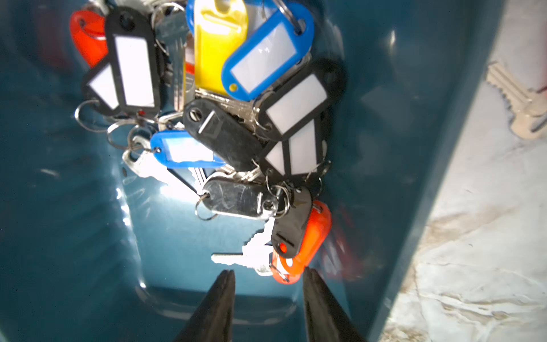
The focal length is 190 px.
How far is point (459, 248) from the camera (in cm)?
14.3
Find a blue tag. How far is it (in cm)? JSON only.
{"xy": [274, 49], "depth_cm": 8.7}
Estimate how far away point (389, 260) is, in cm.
6.7
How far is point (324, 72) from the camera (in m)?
0.096
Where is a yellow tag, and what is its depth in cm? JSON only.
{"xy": [221, 23], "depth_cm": 8.1}
